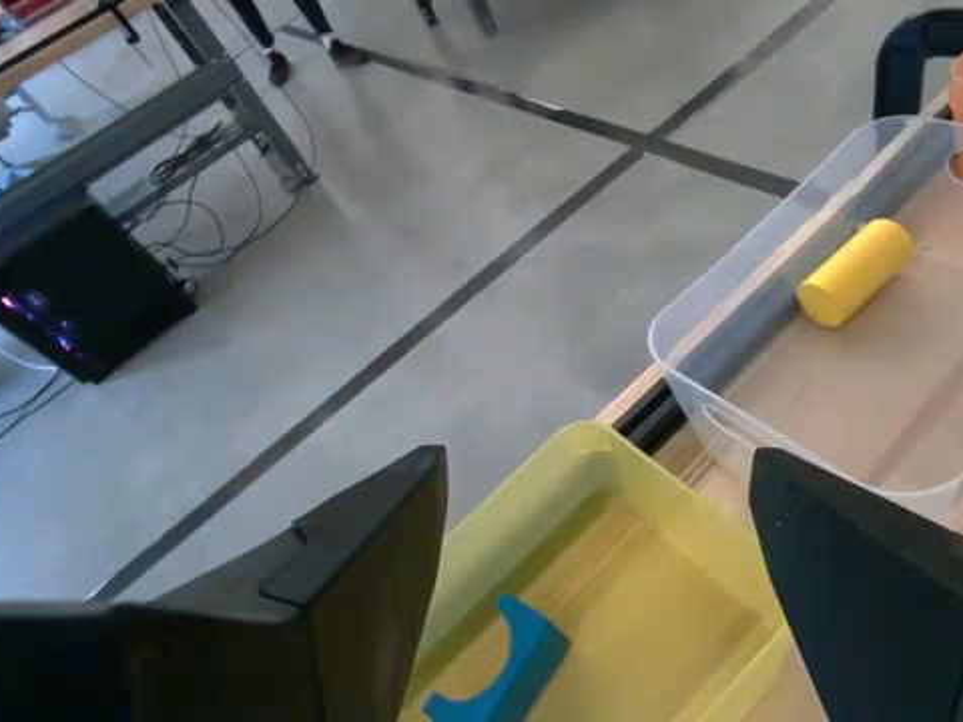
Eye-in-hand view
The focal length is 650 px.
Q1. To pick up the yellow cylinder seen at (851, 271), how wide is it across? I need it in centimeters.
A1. Approximately 3.1cm.

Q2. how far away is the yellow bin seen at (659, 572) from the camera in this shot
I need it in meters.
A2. Approximately 0.308m.

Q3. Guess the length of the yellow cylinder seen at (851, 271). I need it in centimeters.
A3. Approximately 6.9cm.

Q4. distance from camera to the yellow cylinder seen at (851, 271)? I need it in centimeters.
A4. Approximately 34.8cm.

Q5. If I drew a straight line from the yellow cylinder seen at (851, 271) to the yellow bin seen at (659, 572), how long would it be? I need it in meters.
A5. Approximately 0.190m.

